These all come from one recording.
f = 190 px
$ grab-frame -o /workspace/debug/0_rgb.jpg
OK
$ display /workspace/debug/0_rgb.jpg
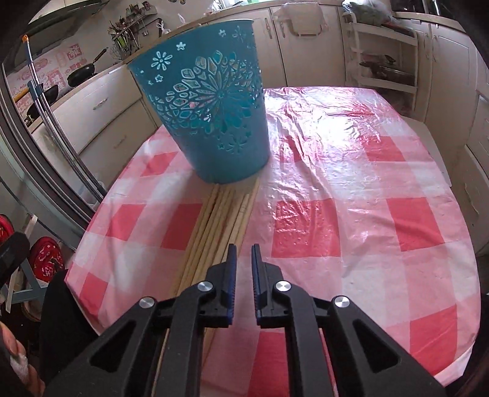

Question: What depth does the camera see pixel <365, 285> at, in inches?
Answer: ~4.1 in

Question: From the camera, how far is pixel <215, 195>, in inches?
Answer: ~7.9 in

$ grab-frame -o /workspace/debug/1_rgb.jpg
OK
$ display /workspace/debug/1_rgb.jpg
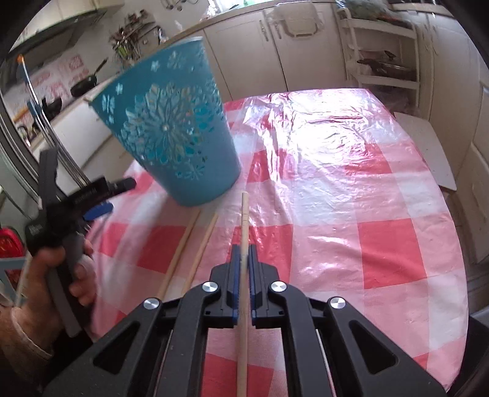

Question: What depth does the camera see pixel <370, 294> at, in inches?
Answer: ~3.8 in

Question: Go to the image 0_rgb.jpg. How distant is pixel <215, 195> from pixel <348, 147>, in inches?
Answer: ~6.7 in

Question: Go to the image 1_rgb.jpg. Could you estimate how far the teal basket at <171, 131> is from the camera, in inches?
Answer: ~5.3 in

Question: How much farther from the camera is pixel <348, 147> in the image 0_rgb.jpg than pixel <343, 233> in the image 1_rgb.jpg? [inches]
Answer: 2.5 in

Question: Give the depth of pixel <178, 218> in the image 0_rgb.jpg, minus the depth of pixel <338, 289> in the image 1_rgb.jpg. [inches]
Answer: 3.3 in

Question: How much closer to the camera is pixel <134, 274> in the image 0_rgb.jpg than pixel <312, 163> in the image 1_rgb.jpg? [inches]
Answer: 1.5 in

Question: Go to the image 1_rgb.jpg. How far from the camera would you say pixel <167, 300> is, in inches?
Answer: ~5.6 in

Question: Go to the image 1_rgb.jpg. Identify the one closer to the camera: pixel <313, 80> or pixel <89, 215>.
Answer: pixel <89, 215>

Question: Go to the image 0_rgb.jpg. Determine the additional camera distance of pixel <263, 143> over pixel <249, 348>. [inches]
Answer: ~3.7 in

